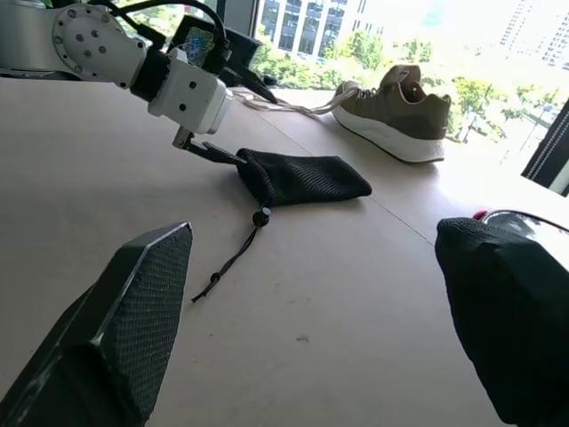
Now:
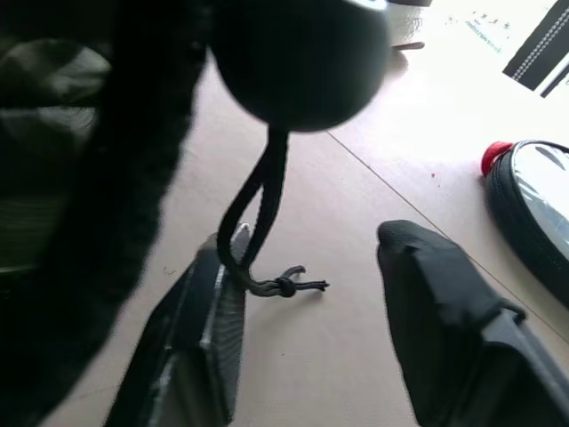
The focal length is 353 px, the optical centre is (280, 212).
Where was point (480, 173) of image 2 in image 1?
hidden
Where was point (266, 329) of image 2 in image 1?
[358, 269]
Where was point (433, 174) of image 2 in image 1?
hidden
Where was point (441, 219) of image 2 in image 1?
hidden
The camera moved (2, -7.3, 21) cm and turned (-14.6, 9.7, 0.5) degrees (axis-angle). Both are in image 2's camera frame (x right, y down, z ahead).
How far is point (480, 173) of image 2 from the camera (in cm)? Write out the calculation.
Match in image 1: hidden, so can't triangulate
Estimated depth ≈ 26.9 cm
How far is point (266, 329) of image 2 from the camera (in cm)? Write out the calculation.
Match in image 1: (358, 269)
Lens distortion: small
Corrected for the turn = (358, 269) rotated by (14.6, -9.7, -0.5) degrees = (296, 178)
Shift in y = 178 - 329 = -151 px
Pixels from centre = 178 - 212 = -34 px
Depth = (focal length * move down - pixels from centre * move ahead) / shift = (353 * (-7.3) - (-34) * 21) / (-151) = (-2576.9 - (-714)) / (-151) = -1862.9 / (-151) = 12.3 cm
